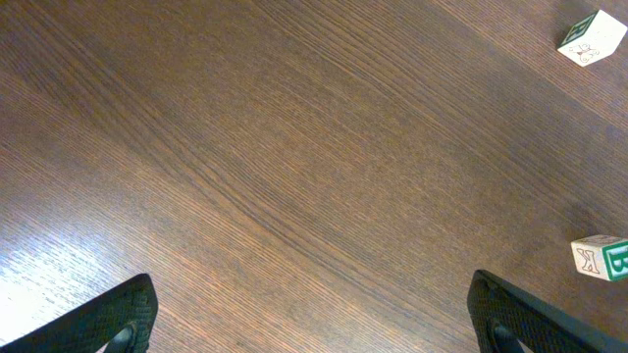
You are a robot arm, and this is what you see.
How far to go forward till I'm level with the small pale box @ (592, 42)? A rough figure will do. Reply in plain English. -> The axial distance from the jaws to the small pale box @ (592, 42) is 24 cm.
Does the small pale box @ (592, 42) lie left or right of the jaws? Reply in plain English. -> From the hand's current position, the small pale box @ (592, 42) is to the right.
